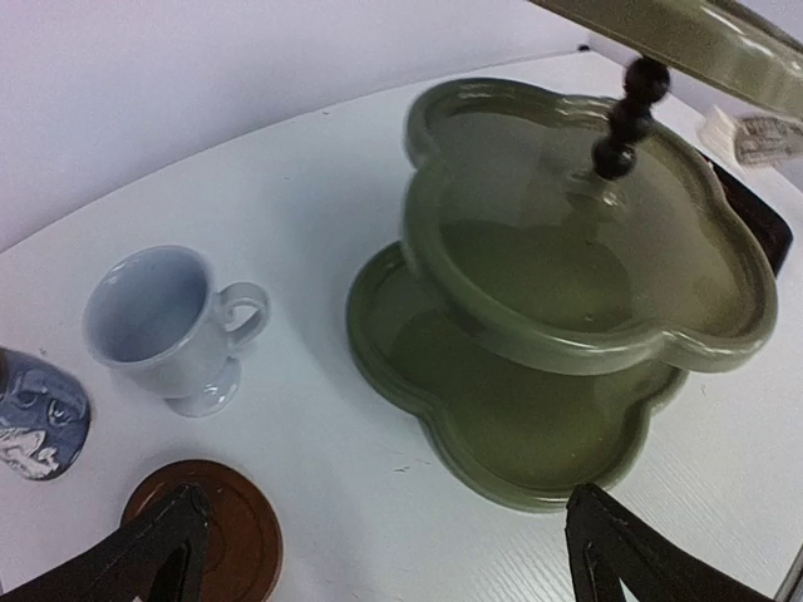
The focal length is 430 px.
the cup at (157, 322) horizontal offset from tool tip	0.159 m to the left
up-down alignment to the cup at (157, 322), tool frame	0.043 m down
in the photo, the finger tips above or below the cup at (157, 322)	below
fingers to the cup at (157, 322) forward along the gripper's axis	0.168 m
